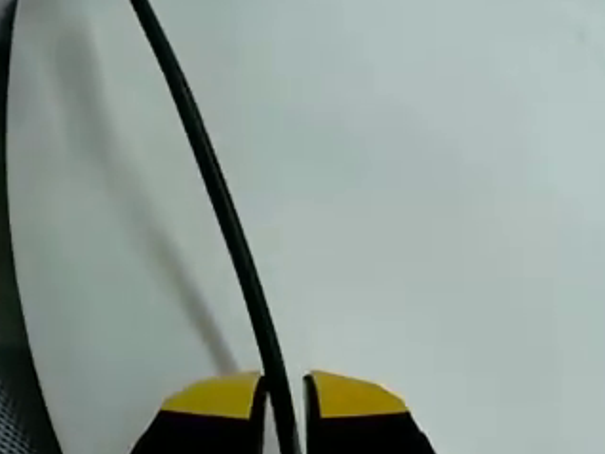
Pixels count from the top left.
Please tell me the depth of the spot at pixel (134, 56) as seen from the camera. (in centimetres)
approximately 22.3 cm
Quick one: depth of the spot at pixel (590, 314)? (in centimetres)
approximately 17.6 cm
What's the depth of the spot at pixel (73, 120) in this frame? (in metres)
approximately 0.189 m
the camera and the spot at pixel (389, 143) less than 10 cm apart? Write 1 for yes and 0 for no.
0
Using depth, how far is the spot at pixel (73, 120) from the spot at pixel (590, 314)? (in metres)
approximately 0.304 m
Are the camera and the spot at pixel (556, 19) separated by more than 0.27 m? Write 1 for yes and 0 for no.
1
